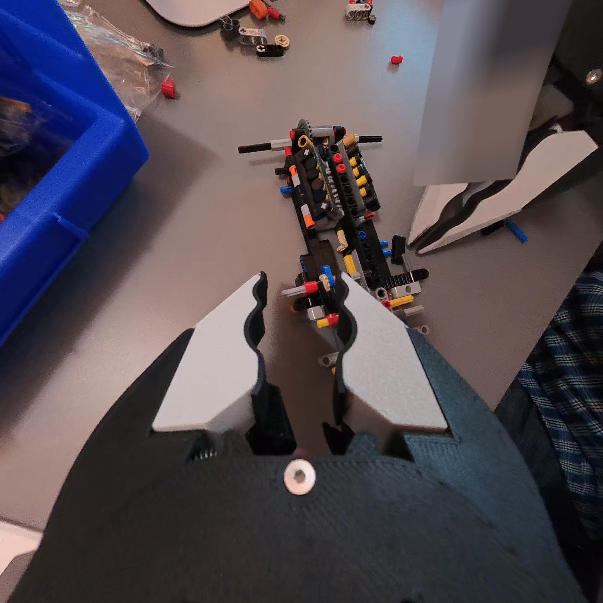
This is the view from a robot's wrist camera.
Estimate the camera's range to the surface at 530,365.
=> 0.281 m
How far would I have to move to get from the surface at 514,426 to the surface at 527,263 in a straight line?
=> 0.187 m
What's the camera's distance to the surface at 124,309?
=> 0.164 m
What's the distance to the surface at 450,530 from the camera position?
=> 0.043 m
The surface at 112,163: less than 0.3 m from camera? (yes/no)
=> yes
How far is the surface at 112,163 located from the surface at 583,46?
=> 0.240 m
